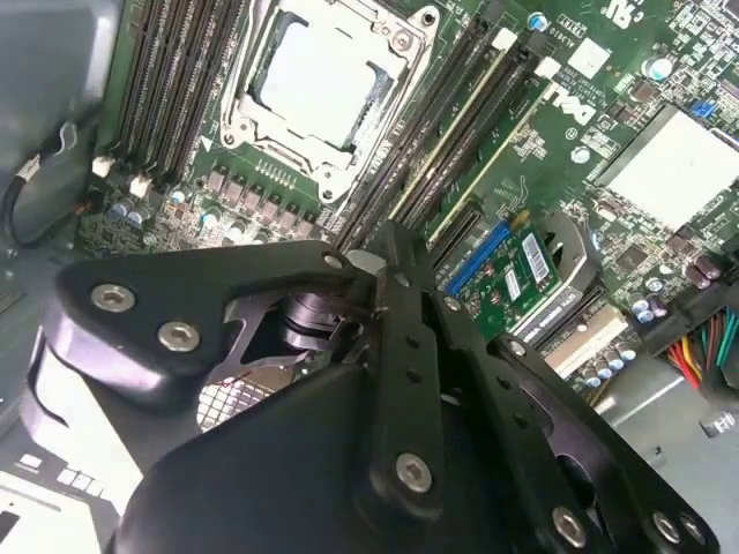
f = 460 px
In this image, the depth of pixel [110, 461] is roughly 70 mm.
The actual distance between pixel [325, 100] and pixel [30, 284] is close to 165 mm.
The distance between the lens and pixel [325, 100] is 206 mm.
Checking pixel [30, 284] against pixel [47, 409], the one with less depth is pixel [47, 409].
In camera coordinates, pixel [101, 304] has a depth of 72 mm.
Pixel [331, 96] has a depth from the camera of 205 mm.
